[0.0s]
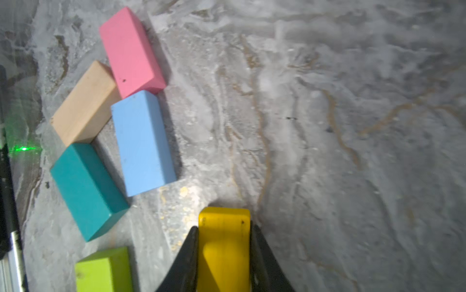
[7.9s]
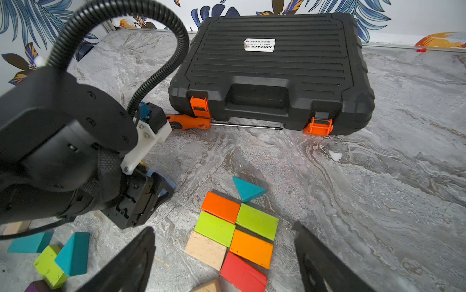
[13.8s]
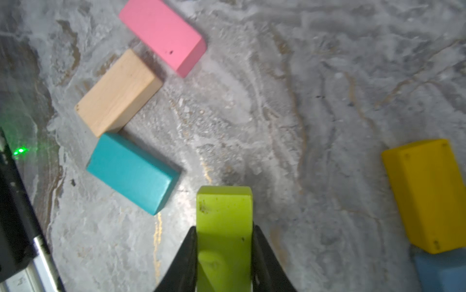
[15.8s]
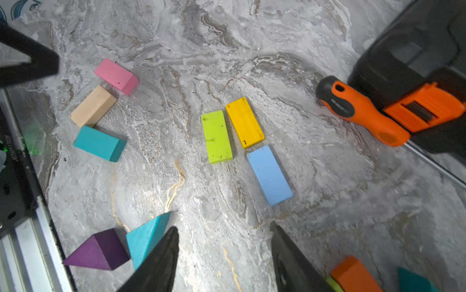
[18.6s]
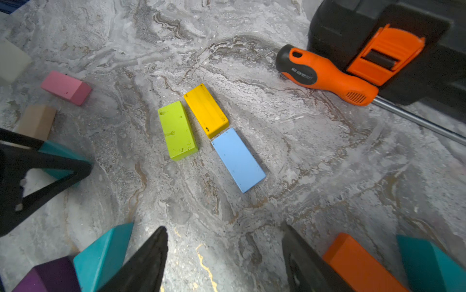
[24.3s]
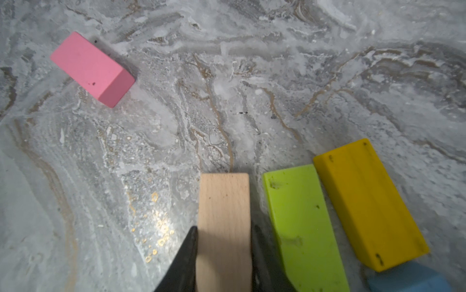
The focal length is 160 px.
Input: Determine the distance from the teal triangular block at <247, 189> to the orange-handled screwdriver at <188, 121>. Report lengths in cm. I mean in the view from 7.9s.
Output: Best guess: 18.0 cm.
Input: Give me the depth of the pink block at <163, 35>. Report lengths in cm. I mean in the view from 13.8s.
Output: It's about 11.3 cm away.
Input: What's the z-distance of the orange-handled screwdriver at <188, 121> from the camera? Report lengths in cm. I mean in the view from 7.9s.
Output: Looks like 34.8 cm.
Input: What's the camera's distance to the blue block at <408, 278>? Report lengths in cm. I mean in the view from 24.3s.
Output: Roughly 8.0 cm.
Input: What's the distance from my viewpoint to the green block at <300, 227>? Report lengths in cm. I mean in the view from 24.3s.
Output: Approximately 8.6 cm.
